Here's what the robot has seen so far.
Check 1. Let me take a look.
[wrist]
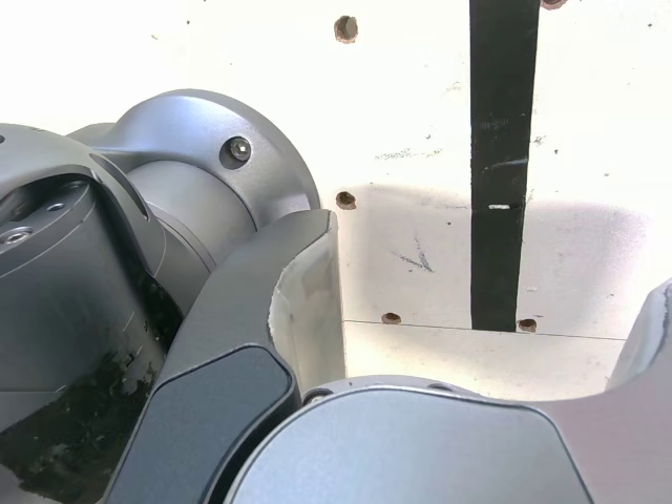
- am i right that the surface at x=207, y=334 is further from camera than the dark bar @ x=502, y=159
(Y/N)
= N
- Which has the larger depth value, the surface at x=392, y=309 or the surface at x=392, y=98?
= surface at x=392, y=309
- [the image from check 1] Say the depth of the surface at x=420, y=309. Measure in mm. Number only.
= 206
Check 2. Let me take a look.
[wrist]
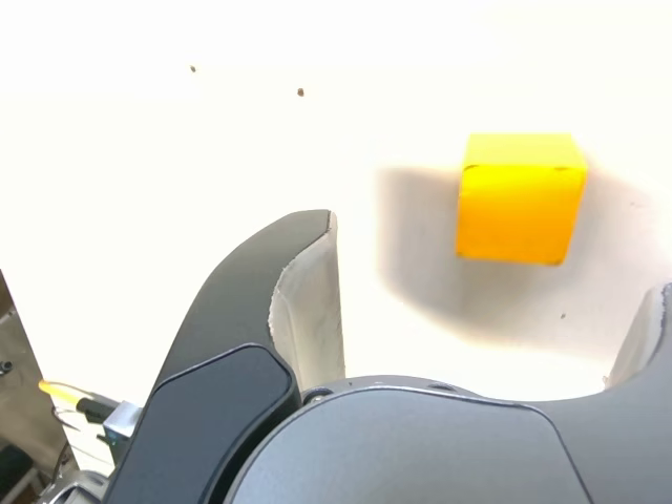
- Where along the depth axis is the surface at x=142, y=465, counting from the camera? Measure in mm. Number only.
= 60
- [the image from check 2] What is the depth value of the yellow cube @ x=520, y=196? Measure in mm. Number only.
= 147
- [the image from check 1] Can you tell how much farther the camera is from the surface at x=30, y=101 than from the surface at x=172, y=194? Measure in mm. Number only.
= 47
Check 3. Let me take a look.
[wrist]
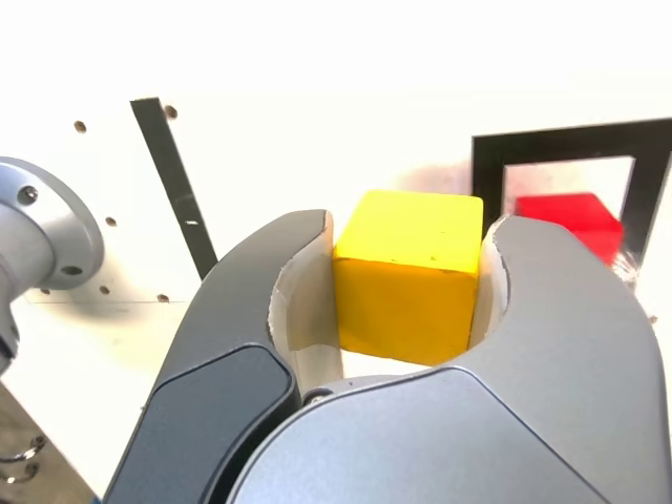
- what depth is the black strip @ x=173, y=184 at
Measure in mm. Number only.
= 263
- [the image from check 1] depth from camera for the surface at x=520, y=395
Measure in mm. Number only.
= 222
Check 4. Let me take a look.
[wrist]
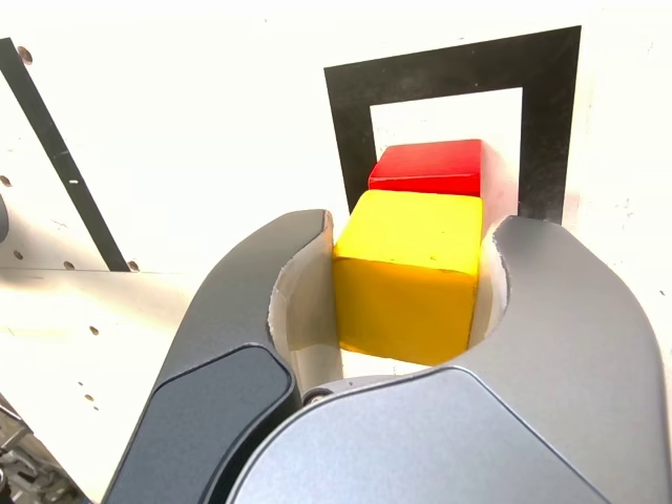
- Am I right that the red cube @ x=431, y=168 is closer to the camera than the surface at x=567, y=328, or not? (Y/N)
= N
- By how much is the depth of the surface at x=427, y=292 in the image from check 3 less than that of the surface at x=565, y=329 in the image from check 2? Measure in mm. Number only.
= 105
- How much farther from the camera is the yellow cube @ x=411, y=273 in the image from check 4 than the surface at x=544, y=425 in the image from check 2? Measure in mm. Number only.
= 53
